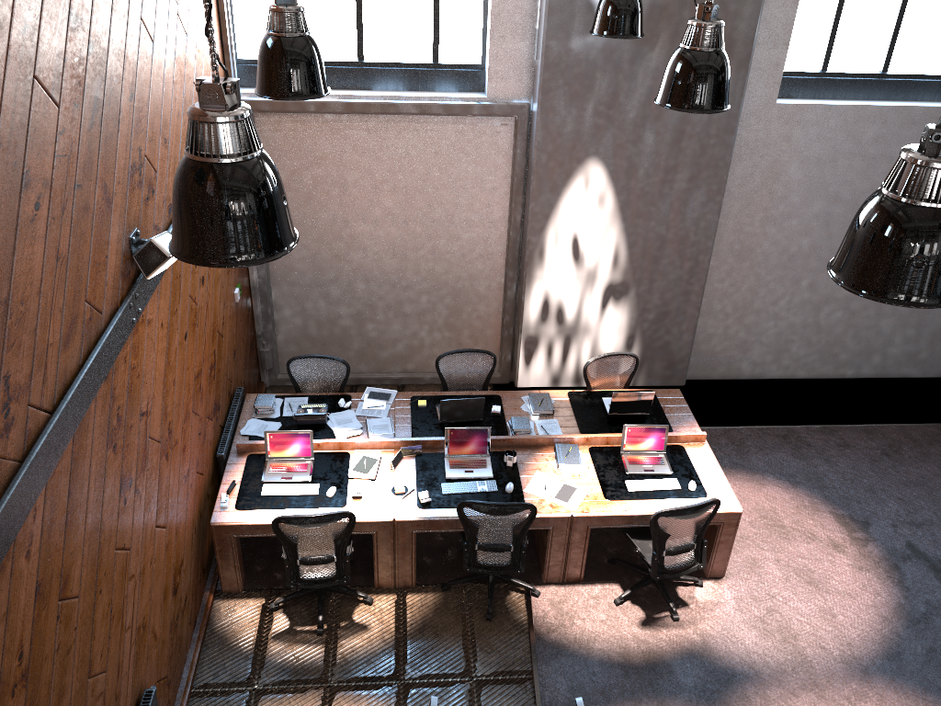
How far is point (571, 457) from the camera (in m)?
6.822
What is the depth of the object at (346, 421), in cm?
720.8
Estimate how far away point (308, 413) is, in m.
7.178
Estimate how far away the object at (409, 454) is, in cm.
679.5
